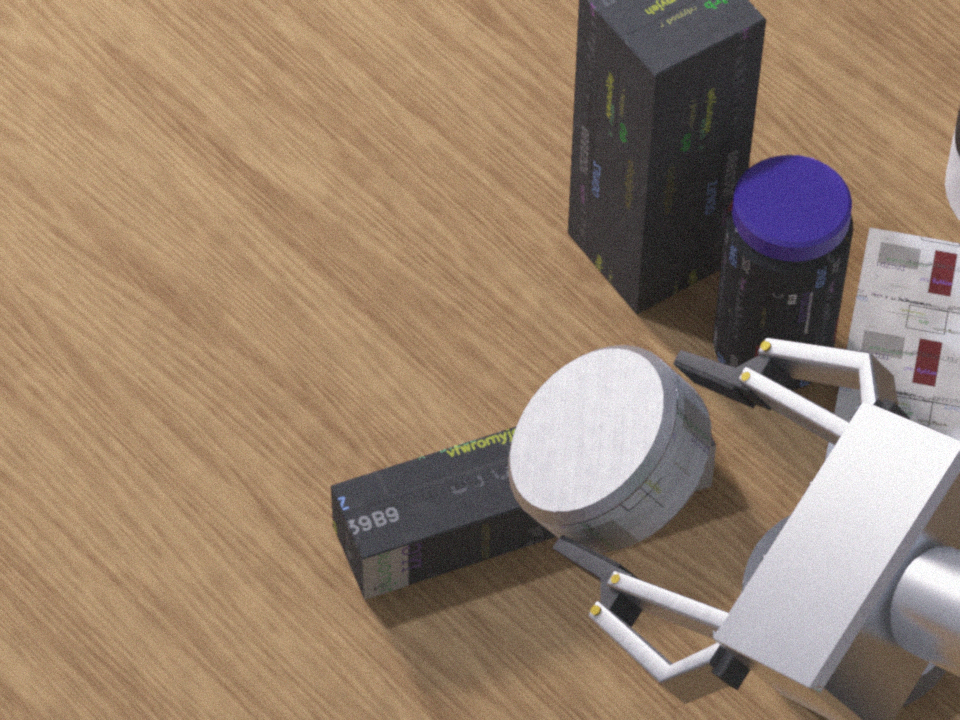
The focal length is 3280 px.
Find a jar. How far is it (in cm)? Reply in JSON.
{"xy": [783, 259], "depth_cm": 159.2}
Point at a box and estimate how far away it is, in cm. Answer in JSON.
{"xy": [660, 137], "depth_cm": 159.9}
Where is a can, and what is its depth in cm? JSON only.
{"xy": [610, 449], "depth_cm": 135.3}
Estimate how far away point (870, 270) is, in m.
1.720
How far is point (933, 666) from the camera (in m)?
1.566
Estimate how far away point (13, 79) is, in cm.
180.3
